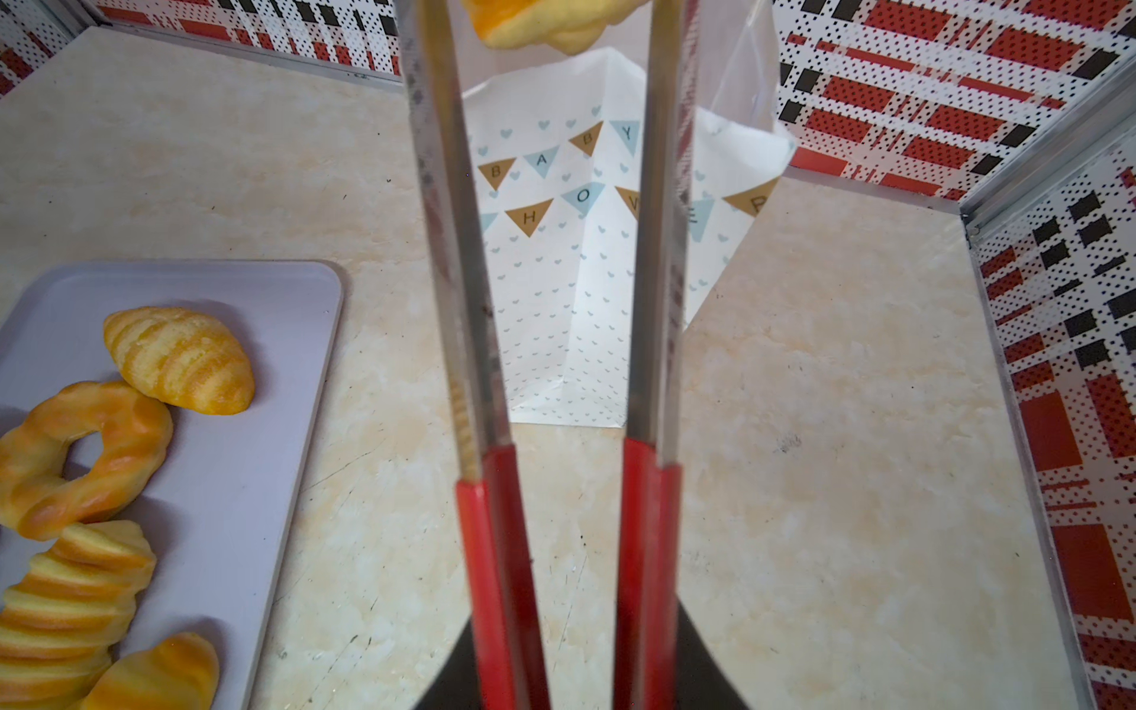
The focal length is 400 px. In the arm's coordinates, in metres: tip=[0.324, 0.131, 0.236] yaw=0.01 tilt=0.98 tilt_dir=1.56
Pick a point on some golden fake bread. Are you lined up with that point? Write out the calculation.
Golden fake bread: pixel (179, 356)
Going straight down, the gripper lands at: (560, 581)
Gap right in the image: about -0.287 m
Gap up in the image: about 0.139 m
Image right, in the arm's axes = (cos(yaw), sin(yaw)) = (cos(0.01), sin(0.01)) = (1.000, 0.010)
Image up, in the arm's axes = (-sin(yaw), cos(yaw)) = (-0.010, 1.000)
Move = gap right * image right + gap up * image up = -0.287 * (1.000, 0.010) + 0.139 * (-0.010, 1.000) = (-0.288, 0.136) m
Goal = tip + move = (0.324, 0.131) + (-0.288, 0.136) = (0.036, 0.267) m
Length of the move = sqrt((-0.288)^2 + 0.136^2) = 0.318 m
Lined up (within 0.02 m)? 0.318 >= 0.02, so no
